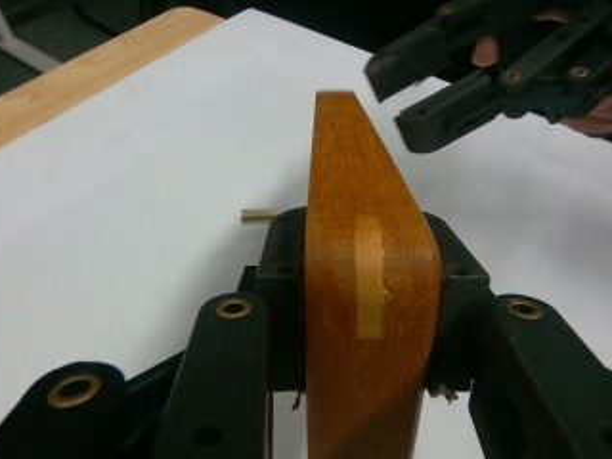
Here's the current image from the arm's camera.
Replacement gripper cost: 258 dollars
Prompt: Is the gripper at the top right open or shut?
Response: open

Prompt: If you measured from the camera, would pixel (188, 301) or pixel (41, 180) be closer?
Response: pixel (188, 301)

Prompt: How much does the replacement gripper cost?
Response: 258 dollars

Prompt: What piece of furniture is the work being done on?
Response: Table

Prompt: Quick one: depth of the small wooden peg located at (259, 215)?
Response: about 295 mm

Prompt: Find the depth of pixel (144, 129).
Response: about 343 mm

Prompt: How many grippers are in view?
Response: Two

